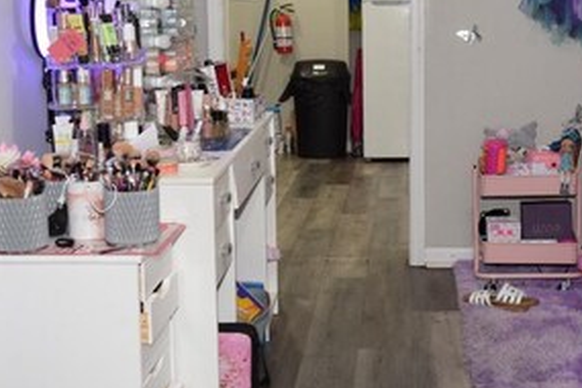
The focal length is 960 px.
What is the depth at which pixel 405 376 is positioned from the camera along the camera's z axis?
3.17 m

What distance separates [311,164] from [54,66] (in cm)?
402

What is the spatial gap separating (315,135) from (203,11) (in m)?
2.64

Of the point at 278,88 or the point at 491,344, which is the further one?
the point at 278,88

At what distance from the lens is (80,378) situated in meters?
2.25

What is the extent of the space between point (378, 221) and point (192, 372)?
2.59m

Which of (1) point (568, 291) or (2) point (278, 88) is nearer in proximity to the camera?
(1) point (568, 291)

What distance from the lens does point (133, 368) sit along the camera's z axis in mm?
2238

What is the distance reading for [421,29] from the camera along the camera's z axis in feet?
13.4

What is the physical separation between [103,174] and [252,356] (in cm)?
79

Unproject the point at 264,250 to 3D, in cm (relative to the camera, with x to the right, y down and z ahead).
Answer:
(-9, 20, 359)

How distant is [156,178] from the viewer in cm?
235

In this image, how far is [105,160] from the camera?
2470 millimetres

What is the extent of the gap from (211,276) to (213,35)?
1876 mm

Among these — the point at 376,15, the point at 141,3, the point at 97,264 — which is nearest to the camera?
the point at 97,264

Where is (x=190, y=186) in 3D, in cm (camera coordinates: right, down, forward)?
(-25, -2, 251)

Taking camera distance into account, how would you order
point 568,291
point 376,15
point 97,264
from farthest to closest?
point 376,15 → point 568,291 → point 97,264

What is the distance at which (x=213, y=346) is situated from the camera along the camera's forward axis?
8.56 feet

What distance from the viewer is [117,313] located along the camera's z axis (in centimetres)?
222

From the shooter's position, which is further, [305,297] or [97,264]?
[305,297]

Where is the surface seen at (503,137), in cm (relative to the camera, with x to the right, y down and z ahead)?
(92, -24, 409)

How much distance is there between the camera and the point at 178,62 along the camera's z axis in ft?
10.5

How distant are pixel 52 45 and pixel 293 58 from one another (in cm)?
454
